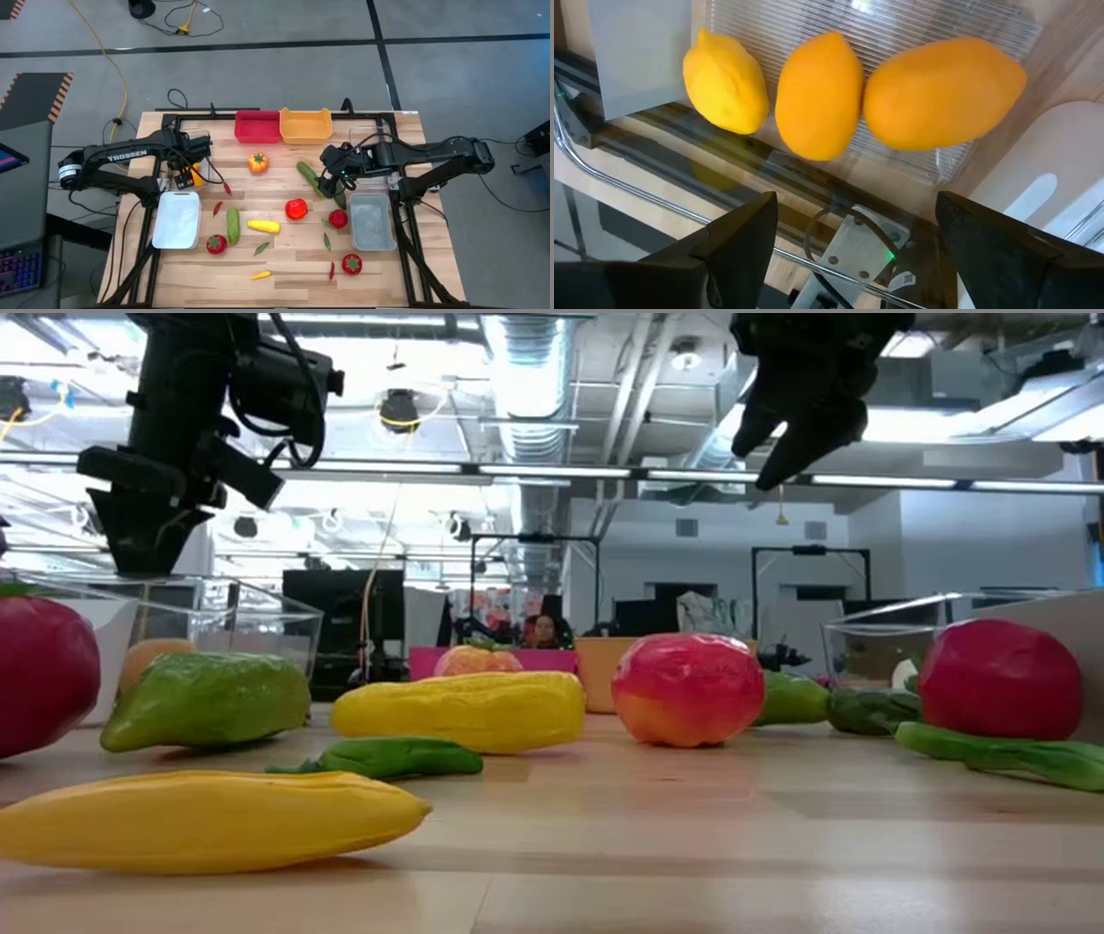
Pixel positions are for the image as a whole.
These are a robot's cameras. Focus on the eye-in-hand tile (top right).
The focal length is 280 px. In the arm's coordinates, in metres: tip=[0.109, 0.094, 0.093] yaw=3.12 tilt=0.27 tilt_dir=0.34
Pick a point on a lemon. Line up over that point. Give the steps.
Lemon: pixel (726, 81)
Spot straight below the gripper: (882, 123)
Error right in the picture ≈ -0.093 m
Error up in the picture ≈ 0.034 m
Picture right, in the arm's axes = (cos(yaw), sin(yaw)) = (cos(3.12), sin(3.12)) = (-1.000, 0.022)
Picture up, in the arm's axes = (-sin(yaw), cos(yaw)) = (-0.022, -1.000)
Move = error right × picture right + error up × picture up = -0.093 × (-1.000, 0.022) + 0.034 × (-0.022, -1.000) = (0.092, -0.036) m
Goal = tip + move = (0.109, 0.094) + (0.092, -0.036) = (0.201, 0.058) m
Length of the move = √(0.092² + (-0.036)²) = 0.099 m
Lined up already (within 0.02 m)? 0.099 ≥ 0.02, so no
